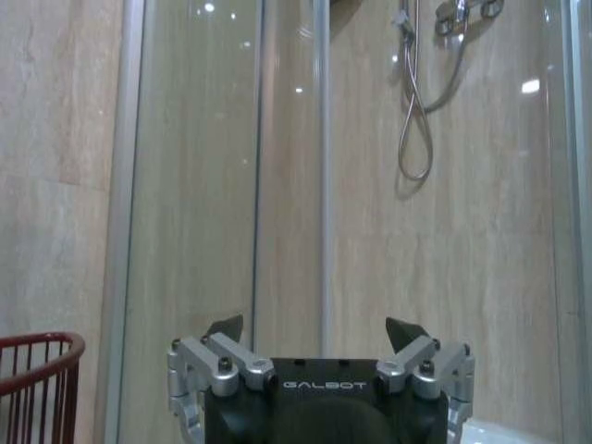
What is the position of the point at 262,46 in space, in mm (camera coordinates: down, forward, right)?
(-207, 468, -62)

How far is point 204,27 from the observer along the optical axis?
56.3 cm

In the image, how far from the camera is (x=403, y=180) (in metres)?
1.140

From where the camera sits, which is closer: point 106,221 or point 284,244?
point 284,244

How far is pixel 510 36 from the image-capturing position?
3.358 ft

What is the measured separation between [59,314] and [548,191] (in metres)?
1.251

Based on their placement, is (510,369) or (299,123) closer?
(299,123)

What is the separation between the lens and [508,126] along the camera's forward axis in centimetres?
99.1

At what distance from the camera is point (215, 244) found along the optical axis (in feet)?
1.623

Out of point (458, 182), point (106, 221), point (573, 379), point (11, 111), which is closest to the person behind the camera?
point (11, 111)

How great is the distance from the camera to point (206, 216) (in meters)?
0.516

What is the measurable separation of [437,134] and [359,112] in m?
0.322

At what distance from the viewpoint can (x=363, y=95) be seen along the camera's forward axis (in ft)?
4.163

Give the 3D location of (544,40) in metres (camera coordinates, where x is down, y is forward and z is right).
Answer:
(-0.426, 0.932, 0.749)

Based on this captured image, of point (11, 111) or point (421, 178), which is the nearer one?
point (11, 111)

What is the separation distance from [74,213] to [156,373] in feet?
0.916

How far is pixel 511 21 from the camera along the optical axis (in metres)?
1.022

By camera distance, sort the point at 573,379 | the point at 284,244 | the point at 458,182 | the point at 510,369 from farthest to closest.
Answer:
the point at 458,182
the point at 510,369
the point at 573,379
the point at 284,244

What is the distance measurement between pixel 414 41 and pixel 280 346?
1111mm

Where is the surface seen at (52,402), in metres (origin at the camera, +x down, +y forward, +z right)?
(0.170, 0.376, -0.316)

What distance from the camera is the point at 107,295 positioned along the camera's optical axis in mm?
604

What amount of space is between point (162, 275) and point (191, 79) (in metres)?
0.289

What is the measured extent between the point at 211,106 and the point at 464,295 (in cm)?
89.7
